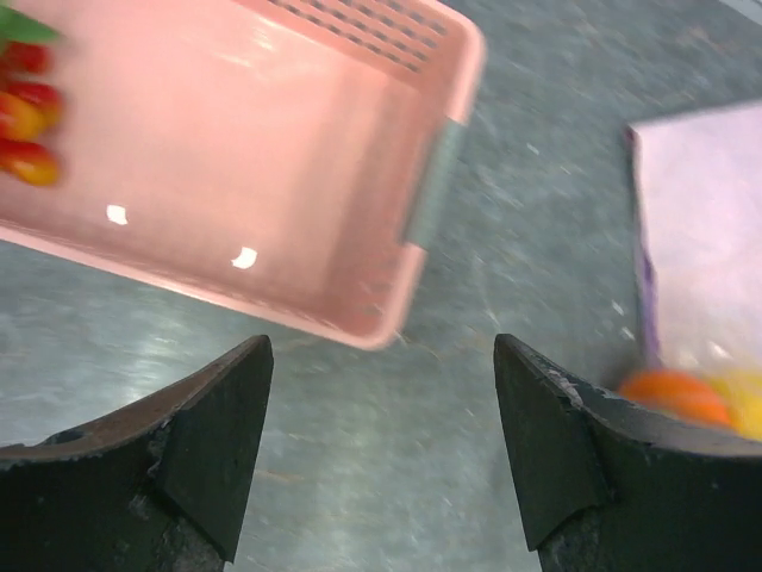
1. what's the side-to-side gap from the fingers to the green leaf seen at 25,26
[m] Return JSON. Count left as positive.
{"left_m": 0.199}
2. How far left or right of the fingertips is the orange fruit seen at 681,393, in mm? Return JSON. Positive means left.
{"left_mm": -224}
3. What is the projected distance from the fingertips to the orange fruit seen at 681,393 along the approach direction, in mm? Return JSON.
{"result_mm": 76}
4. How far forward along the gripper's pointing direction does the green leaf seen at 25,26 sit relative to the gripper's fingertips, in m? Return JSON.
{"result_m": 0.197}
